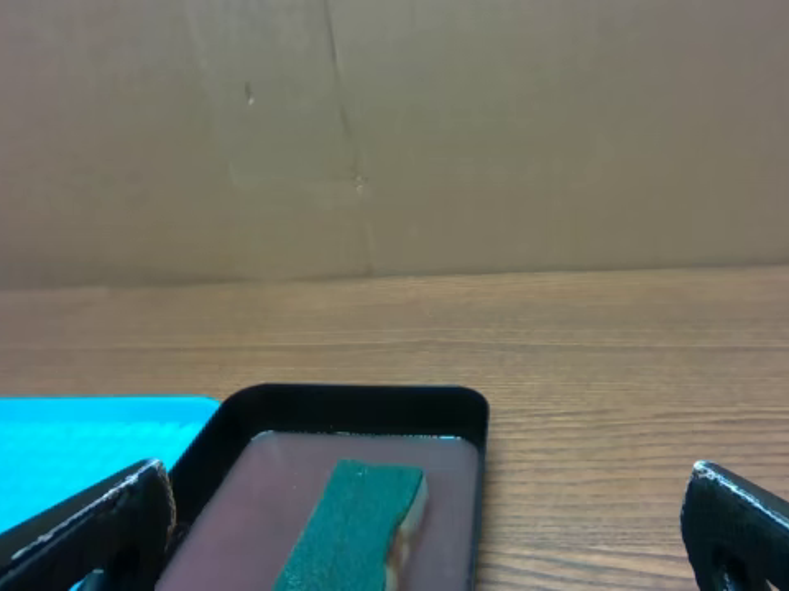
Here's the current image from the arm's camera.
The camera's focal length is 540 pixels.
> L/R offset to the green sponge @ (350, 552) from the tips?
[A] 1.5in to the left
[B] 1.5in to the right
[A]
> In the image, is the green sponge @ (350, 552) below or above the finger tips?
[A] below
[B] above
[A]
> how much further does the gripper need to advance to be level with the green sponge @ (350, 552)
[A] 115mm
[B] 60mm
[A]
